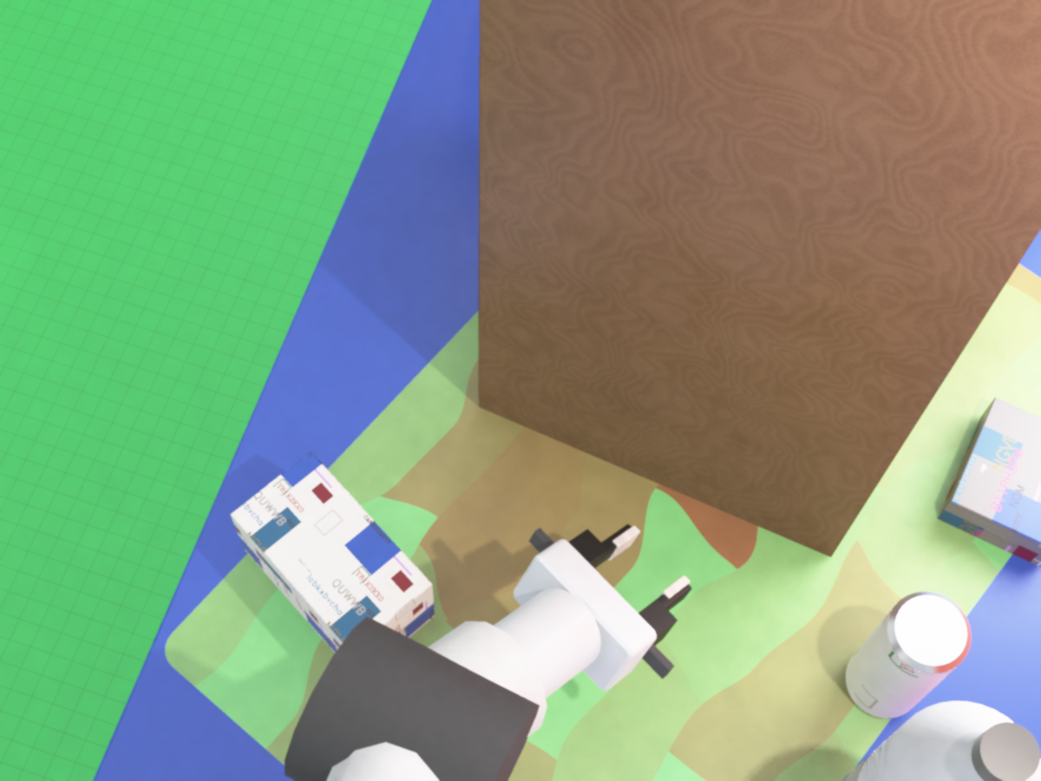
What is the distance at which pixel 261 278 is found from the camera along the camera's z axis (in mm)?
2151

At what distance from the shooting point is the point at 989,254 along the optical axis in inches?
30.28

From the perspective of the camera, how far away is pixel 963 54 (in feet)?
2.16

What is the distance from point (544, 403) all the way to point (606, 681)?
241 mm

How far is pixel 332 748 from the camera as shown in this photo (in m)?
0.85

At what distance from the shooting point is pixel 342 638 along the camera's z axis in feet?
3.47

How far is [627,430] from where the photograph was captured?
1131 mm

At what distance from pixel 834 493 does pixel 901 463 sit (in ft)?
0.49

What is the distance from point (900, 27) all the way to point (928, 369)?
0.888ft

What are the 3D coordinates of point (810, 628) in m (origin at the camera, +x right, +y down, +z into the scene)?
(0.206, 0.169, 1.148)

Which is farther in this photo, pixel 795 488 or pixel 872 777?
pixel 795 488

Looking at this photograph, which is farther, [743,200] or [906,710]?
[906,710]

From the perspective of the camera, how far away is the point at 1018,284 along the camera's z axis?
1.27 metres

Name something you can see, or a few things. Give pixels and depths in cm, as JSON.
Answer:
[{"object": "box", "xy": [331, 555], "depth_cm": 108.1}]

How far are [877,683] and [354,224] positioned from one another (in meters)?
0.53

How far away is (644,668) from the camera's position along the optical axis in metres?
1.13

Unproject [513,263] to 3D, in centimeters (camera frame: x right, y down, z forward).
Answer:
(-0.4, -7.8, 98.6)

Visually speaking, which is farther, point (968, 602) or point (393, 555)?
point (968, 602)
